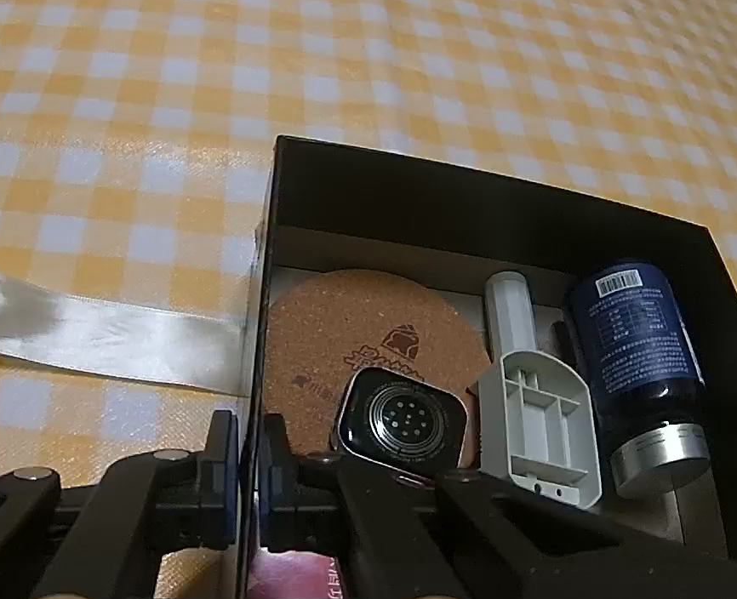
> i need the depth for the surface at (561, 559)
Measure in metres.
roughly 0.071 m
> checking depth order, the surface at (728, 261) or the surface at (725, 361) nearer the camera?
the surface at (725, 361)
> How far back from the lens is the surface at (448, 593), in metres?
roughly 0.065 m
